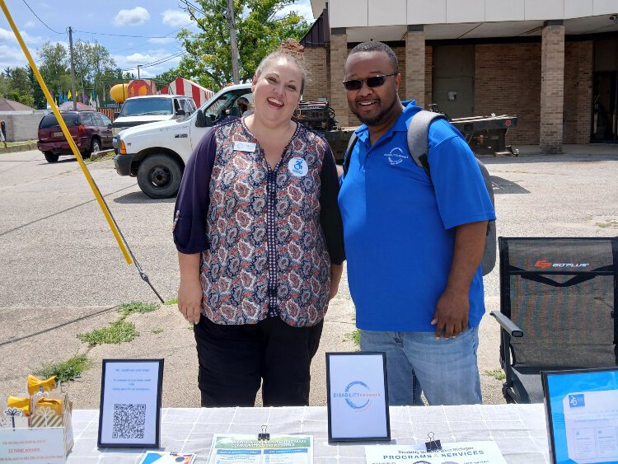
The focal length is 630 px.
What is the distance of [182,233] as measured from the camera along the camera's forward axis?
7.82 ft

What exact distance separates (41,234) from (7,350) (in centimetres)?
485

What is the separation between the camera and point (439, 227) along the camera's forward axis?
219 centimetres

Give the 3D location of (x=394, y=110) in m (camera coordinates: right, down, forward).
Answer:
(0.31, -0.44, 2.28)

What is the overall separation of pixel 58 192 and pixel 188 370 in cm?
1082

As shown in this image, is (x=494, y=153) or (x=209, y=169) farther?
(x=494, y=153)

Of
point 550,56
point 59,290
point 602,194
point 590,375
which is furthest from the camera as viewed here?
point 550,56

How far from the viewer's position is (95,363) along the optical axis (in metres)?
4.34

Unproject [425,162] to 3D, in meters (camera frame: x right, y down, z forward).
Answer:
(0.40, -0.24, 2.14)

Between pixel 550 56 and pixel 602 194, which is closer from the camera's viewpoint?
pixel 602 194

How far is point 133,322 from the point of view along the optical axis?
5145mm

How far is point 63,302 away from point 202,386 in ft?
11.9

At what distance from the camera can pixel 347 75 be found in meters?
2.27

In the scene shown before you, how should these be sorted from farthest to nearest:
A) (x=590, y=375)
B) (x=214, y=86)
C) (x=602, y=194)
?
1. (x=214, y=86)
2. (x=602, y=194)
3. (x=590, y=375)

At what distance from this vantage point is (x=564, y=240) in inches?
125

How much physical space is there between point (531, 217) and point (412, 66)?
9.49 metres

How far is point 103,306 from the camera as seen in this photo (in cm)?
559

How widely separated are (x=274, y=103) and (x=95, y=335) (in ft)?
10.2

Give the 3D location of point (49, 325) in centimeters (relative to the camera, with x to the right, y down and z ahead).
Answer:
(-211, 76, 510)

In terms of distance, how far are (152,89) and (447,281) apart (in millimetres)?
24913

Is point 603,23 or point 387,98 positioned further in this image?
point 603,23

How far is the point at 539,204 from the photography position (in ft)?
33.4

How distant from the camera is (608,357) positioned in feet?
10.3
